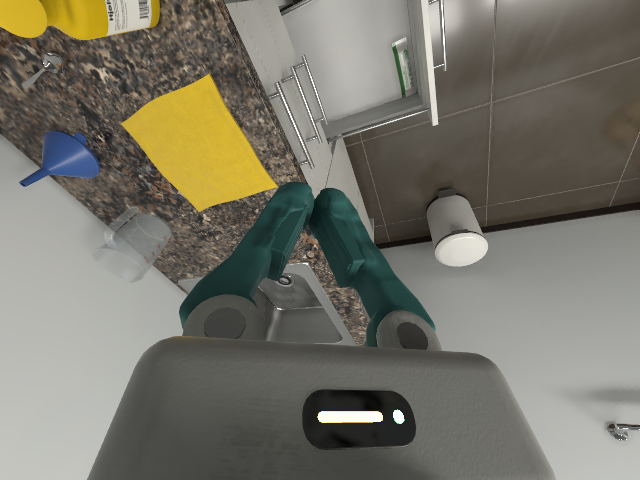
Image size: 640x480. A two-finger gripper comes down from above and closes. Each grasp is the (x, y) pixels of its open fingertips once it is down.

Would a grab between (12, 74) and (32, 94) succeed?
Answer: No

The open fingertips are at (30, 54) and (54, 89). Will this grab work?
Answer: Yes

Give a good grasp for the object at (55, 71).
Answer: [[32, 55], [53, 77]]

